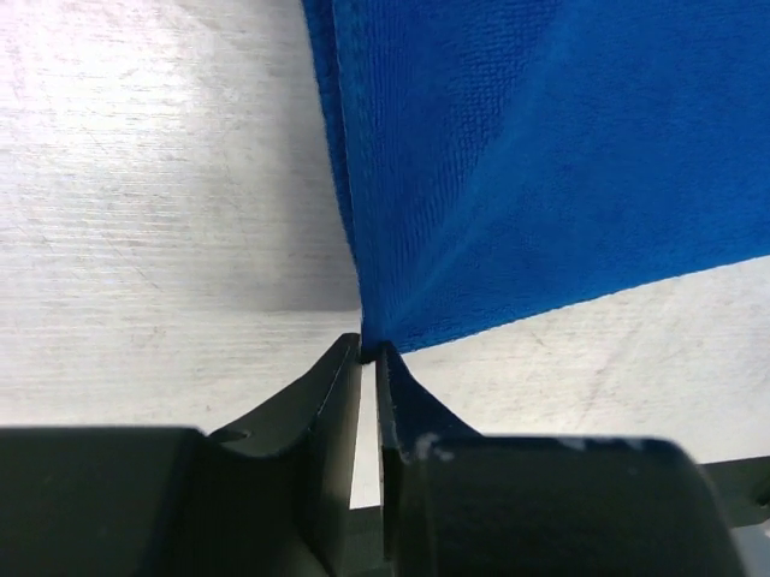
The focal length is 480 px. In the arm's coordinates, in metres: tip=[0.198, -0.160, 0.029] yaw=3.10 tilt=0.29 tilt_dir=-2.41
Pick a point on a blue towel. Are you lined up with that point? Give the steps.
Blue towel: pixel (542, 155)
Spot straight below the gripper: (360, 323)
Offset right in the image: about 0.054 m
Offset up in the image: about 0.053 m
Image right, in the arm's axes = (cos(yaw), sin(yaw)) = (cos(3.10), sin(3.10)) = (-0.999, 0.042)
Image up, in the arm's axes = (-sin(yaw), cos(yaw)) = (-0.042, -0.999)
Move = offset right * image right + offset up * image up = 0.054 * (-0.999, 0.042) + 0.053 * (-0.042, -0.999) = (-0.056, -0.051) m
Goal = tip + move = (0.198, -0.160) + (-0.056, -0.051) = (0.142, -0.211) m
Length of the move = sqrt((-0.056)^2 + (-0.051)^2) = 0.076 m
Lined up (within 0.02 m)? 0.076 >= 0.02, so no
